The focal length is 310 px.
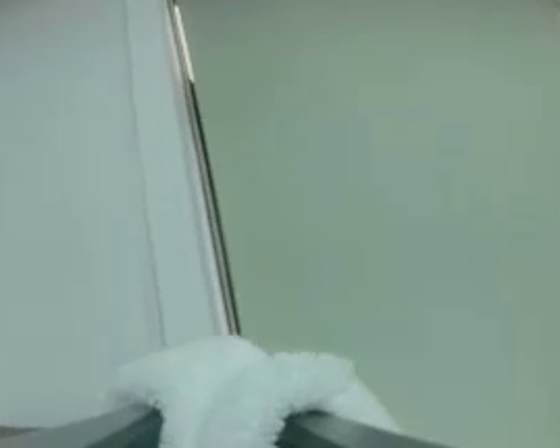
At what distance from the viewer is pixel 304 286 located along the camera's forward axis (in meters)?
0.727

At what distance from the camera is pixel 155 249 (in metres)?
0.548

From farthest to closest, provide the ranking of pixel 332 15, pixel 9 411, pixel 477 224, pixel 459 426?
pixel 332 15
pixel 477 224
pixel 459 426
pixel 9 411

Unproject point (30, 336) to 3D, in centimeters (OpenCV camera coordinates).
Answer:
(-52.6, 24.2, 50.6)

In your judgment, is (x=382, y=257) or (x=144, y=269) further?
(x=382, y=257)

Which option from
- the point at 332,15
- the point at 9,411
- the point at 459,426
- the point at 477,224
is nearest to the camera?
the point at 9,411

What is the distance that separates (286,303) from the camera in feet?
2.333

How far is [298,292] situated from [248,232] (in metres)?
0.185

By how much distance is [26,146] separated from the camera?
63.0 cm

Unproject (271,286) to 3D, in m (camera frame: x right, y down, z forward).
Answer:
(-0.017, 0.144, 0.717)

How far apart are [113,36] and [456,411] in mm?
1352

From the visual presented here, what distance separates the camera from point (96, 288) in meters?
0.548

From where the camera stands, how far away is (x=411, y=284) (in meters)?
0.758

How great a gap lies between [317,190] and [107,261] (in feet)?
1.716

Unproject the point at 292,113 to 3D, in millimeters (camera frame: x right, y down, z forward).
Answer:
(40, -303, 853)

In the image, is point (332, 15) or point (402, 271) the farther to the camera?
point (332, 15)

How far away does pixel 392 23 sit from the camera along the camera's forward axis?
3.219ft

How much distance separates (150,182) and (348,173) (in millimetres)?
492

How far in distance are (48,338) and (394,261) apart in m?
0.813

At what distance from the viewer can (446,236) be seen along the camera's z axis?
2.628ft

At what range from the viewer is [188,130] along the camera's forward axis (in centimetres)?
71.8

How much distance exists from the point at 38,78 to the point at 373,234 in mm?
1022

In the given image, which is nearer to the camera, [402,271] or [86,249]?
[86,249]
